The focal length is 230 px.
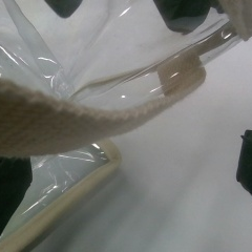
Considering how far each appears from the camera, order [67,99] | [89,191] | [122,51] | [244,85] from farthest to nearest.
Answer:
[244,85]
[122,51]
[67,99]
[89,191]

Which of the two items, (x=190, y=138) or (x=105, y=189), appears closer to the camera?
(x=105, y=189)

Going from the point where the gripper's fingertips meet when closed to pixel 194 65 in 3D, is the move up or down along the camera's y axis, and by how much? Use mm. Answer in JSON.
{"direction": "up", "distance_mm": 39}

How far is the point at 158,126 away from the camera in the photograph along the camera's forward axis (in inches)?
9.06

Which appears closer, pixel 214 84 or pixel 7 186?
pixel 7 186

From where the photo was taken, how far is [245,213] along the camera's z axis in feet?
0.62

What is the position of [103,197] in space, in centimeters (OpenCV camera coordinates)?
(-1.6, 5.2, 16.2)

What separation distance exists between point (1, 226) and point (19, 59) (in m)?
0.22

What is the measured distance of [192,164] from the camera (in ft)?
0.69

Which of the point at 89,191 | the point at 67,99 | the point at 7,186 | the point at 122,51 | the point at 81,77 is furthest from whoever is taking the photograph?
the point at 122,51

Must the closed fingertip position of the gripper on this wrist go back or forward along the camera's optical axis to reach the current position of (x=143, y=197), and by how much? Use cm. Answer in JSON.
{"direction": "forward", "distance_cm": 6.0}

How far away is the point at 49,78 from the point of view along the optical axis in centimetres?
23.5

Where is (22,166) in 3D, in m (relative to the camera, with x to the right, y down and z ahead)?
(-0.036, 0.014, 0.076)

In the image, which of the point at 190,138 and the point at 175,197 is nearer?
the point at 175,197

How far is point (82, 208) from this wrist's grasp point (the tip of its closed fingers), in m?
0.07

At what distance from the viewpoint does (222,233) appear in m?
0.17

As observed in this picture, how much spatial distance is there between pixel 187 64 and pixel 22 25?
0.847 ft

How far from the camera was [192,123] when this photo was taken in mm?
249

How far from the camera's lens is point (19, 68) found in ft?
0.76

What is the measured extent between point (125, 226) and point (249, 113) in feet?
0.75

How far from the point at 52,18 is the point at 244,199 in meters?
0.33

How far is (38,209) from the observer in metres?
0.14

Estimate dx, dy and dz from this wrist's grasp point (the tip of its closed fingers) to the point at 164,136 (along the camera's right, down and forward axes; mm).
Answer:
(34, 4, 110)

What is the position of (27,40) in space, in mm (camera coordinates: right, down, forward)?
(-121, -106, 272)

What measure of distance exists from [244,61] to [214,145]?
242mm

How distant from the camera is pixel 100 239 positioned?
143 mm

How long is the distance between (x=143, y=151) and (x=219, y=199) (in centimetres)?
7.3
